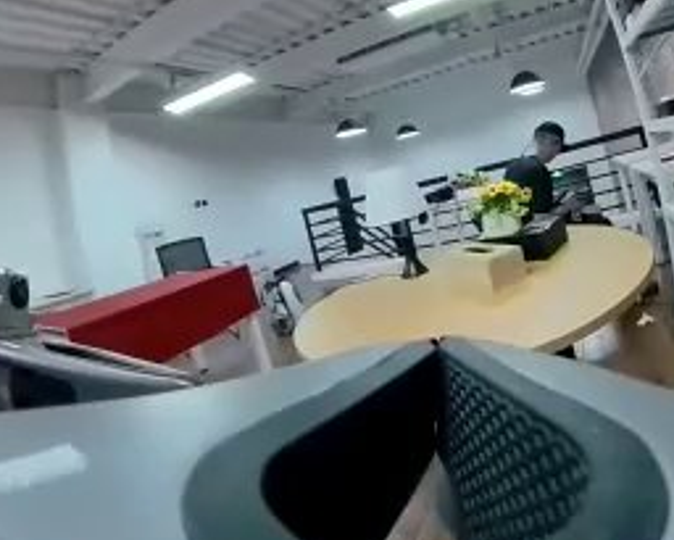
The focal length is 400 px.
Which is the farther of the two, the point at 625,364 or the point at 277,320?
the point at 277,320

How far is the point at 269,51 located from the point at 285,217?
2.11 meters

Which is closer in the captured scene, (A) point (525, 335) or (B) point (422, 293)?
(A) point (525, 335)

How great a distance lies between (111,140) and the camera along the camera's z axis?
13.547 feet

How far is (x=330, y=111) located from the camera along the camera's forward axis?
4.86m

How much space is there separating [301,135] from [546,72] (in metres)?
3.17

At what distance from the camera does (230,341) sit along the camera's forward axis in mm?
3488

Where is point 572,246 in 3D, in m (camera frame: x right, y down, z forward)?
(0.644, -0.038, 0.991)

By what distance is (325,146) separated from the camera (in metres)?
4.99

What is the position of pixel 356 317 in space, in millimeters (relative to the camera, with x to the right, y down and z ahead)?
(47, 118, 1031)

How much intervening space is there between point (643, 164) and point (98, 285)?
4.62 m

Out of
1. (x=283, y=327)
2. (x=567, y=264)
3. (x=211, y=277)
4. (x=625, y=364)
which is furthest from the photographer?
(x=283, y=327)

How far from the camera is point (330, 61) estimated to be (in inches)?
162.77

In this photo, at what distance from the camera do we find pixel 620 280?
67.2 centimetres

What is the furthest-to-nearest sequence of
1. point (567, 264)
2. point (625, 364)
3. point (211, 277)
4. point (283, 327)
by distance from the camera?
point (283, 327) > point (211, 277) > point (625, 364) > point (567, 264)

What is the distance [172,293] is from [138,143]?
125.33 inches

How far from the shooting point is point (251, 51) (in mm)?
3992

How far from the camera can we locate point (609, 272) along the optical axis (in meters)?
0.73

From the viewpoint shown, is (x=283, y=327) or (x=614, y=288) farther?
(x=283, y=327)

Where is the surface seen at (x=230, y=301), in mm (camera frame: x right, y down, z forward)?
(-594, 184, 2360)

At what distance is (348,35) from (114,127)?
2769 millimetres

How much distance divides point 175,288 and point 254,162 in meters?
3.46

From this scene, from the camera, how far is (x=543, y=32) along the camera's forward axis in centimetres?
332.8
